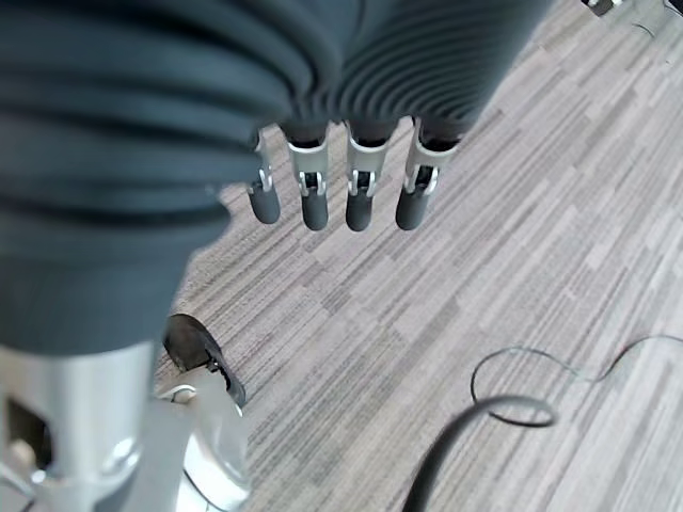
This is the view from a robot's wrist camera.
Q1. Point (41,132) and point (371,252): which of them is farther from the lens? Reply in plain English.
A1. I think point (371,252).

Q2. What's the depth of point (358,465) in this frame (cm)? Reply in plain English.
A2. Somewhere near 57.9 cm.

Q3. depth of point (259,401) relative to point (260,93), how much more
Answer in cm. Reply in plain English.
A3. 51.3 cm, approximately.

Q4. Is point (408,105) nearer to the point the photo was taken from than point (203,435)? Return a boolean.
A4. True

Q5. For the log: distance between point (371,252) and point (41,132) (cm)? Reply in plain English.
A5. Somewhere around 65.4 cm.

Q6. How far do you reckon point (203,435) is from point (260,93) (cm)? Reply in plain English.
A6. Approximately 27.9 cm.

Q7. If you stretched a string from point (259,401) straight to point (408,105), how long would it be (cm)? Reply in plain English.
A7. Roughly 56.9 cm.

